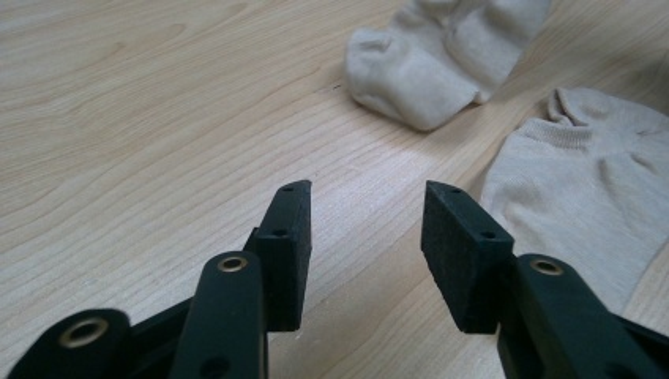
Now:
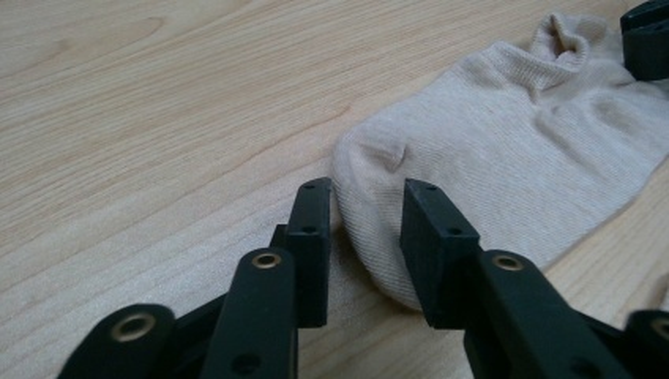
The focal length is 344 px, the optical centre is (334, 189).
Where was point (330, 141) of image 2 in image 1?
[310, 86]
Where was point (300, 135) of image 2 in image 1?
[291, 84]
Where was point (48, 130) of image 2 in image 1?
[127, 94]
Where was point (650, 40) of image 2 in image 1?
moved
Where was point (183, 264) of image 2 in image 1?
[234, 154]
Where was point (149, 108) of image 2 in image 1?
[190, 77]
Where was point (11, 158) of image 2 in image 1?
[109, 111]
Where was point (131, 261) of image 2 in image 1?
[202, 155]
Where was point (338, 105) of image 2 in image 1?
[312, 67]
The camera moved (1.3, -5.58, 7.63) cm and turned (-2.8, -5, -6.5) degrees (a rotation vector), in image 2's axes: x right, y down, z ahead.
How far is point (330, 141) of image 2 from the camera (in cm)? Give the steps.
In image 1: (310, 86)
Lens distortion: small
Without the rotation = (310, 86) rotated by (2.8, 5, 6.5) degrees = (353, 67)
Shift in y = 67 − 141 = -74 px
Pixels from centre = 67 − 189 = -122 px
Depth = (focal length × move down − pixels from centre × move ahead) ÷ shift = (344 × (-5.58) − (-122) × 7.63) ÷ (-74) = (-1919.52 − (-930.86)) ÷ (-74) = -988.66 ÷ (-74) = 13.4 cm
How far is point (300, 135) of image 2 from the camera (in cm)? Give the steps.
In image 1: (291, 84)
Lens distortion: small
Without the rotation = (291, 84) rotated by (2.8, 5, 6.5) degrees = (334, 63)
Shift in y = 63 − 135 = -72 px
Pixels from centre = 63 − 189 = -126 px
Depth = (focal length × move down − pixels from centre × move ahead) ÷ shift = (344 × (-5.58) − (-126) × 7.63) ÷ (-72) = (-1919.52 − (-961.38)) ÷ (-72) = -958.14 ÷ (-72) = 13.3 cm
